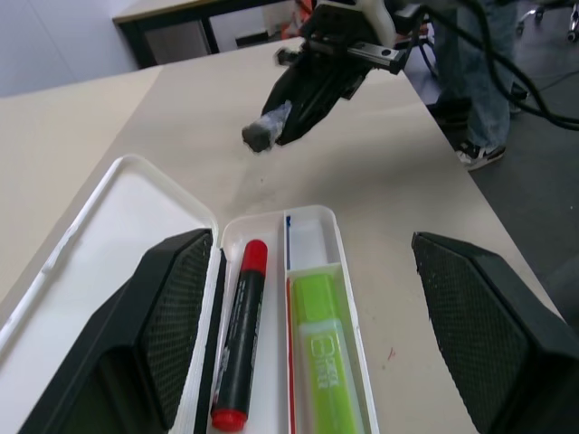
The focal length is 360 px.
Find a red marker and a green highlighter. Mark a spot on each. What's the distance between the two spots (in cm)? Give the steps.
Red marker: at (230, 411), depth ≈ 18.6 cm
Green highlighter: at (332, 406), depth ≈ 18.0 cm
Difference across the image ≈ 5.3 cm
Depth difference = 18.6 - 18.0 = 0.6 cm
Distance = √(difference across the image² + depth difference²) = √(5.3² + 0.6²) = 5.3 cm
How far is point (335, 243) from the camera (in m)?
0.265
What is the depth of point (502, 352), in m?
0.063
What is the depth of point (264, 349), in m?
0.225
